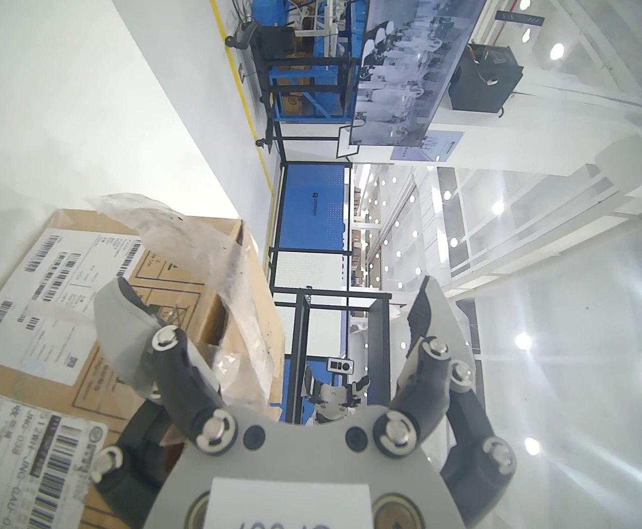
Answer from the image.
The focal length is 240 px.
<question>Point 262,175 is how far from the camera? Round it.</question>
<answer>2.9 metres.</answer>
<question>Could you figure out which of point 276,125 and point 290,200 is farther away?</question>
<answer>Point 290,200.</answer>
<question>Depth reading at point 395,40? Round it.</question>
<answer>1.8 metres.</answer>
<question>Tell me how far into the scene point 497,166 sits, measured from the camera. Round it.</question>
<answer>3.6 metres.</answer>
